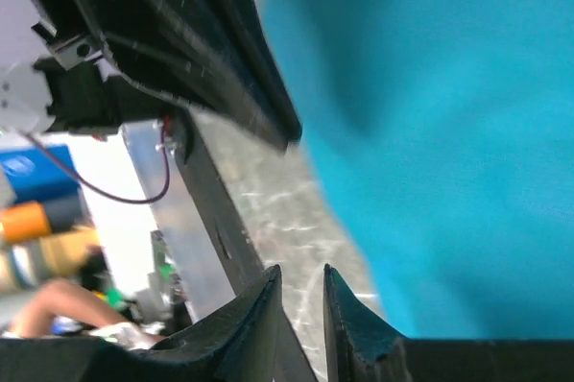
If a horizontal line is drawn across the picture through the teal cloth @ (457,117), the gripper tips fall below it.
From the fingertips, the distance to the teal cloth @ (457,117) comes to 3.5 in.
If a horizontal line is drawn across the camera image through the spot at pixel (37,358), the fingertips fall above it.
